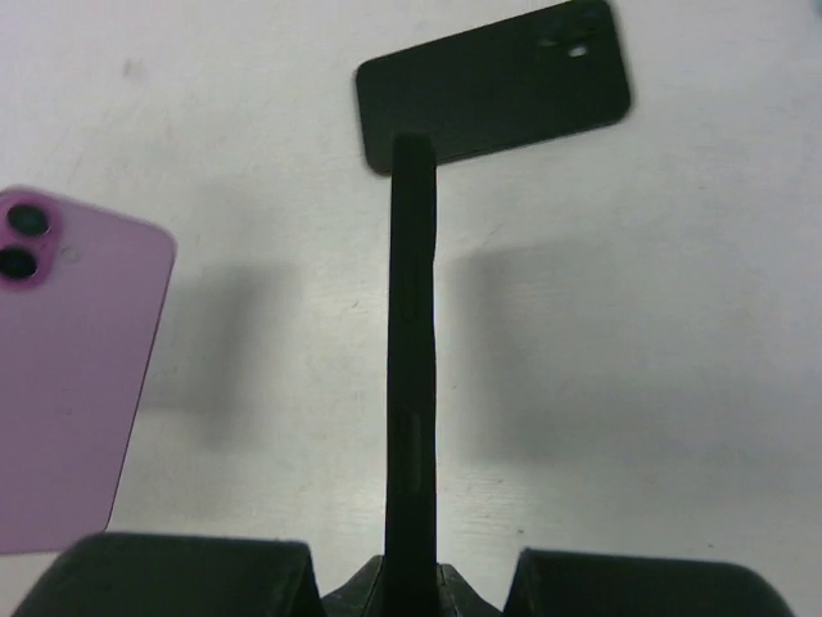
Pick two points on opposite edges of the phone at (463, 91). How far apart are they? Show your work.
True size: about 12.1 cm
Edge pixels: (360, 115), (622, 55)
Size in pixels = sqrt((622 - 360)^2 + (115 - 55)^2) = 269 px
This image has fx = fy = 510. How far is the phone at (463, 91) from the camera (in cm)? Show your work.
Distance = focal length * true size / size in pixels = 510 * 12.1 / 269 = 22.9 cm
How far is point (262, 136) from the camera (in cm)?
26.7
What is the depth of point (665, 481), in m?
0.257
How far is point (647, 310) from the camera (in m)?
0.243
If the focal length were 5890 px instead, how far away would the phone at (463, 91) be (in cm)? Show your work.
Distance = focal length * true size / size in pixels = 5890 * 12.1 / 269 = 264.9 cm
